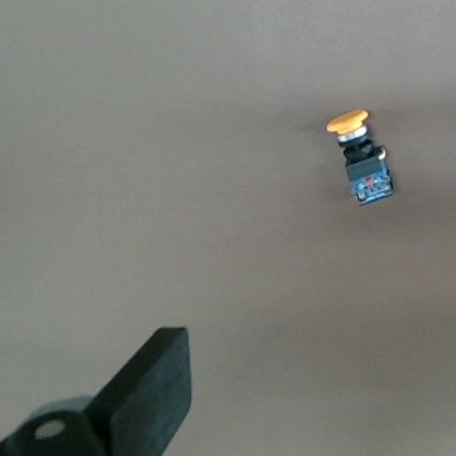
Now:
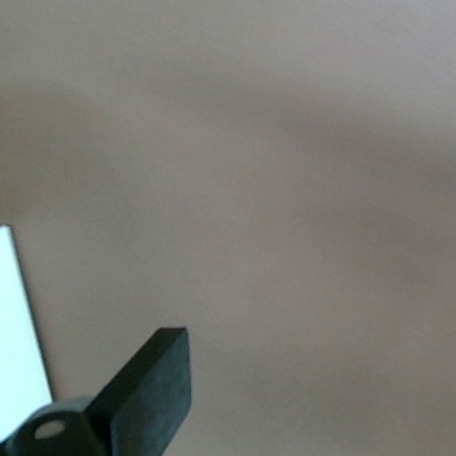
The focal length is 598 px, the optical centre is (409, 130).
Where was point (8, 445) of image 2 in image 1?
on the gripper
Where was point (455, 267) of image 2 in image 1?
[284, 204]
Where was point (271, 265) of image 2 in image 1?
[124, 264]
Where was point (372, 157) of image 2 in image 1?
[167, 134]
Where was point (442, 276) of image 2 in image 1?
[277, 217]
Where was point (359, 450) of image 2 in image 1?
[275, 399]
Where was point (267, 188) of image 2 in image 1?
[89, 197]
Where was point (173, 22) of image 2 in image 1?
out of view
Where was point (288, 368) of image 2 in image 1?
hidden
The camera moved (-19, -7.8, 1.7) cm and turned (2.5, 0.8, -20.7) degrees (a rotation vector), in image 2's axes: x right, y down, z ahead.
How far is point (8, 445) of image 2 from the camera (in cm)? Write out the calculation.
Match in image 1: it moves with the camera, so can't triangulate
Estimated depth ≈ 10.2 cm
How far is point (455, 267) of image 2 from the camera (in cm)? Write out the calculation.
Match in image 1: (284, 204)
Lens distortion: small
Without the rotation = (284, 204) rotated by (-2.5, -0.8, 20.7) degrees = (252, 179)
Shift in x = 252 − 455 = -203 px
Pixels from centre = 252 − 409 = -157 px
Depth = (focal length × move right − pixels from centre × move ahead) / shift = (598 × (-19) − (-157) × 1.7) / (-203) = (-11362 − (-266.9)) / (-203) = -11095.1 / (-203) = 54.7 cm
